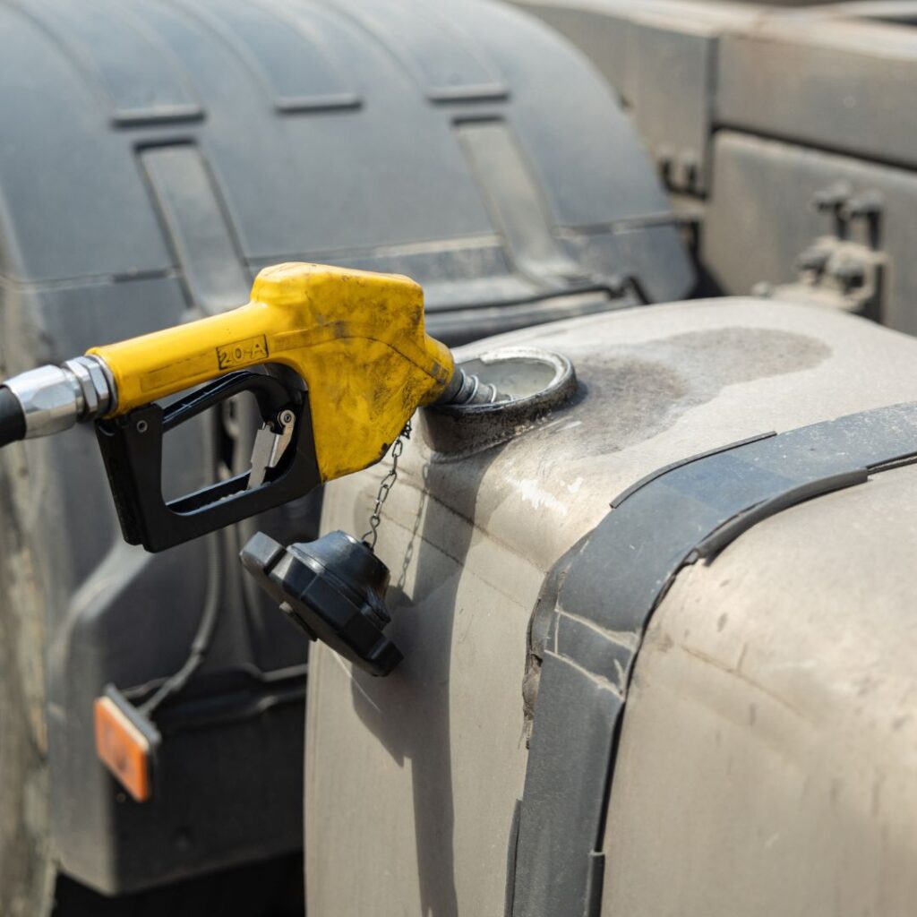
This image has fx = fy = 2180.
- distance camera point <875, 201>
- about 2.14 meters
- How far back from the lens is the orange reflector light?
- about 1.94 meters
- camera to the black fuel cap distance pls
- about 1.43 meters
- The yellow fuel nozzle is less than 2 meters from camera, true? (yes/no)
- yes
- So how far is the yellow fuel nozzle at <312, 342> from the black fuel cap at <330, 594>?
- about 0.17 meters
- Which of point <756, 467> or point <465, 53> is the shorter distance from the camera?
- point <756, 467>
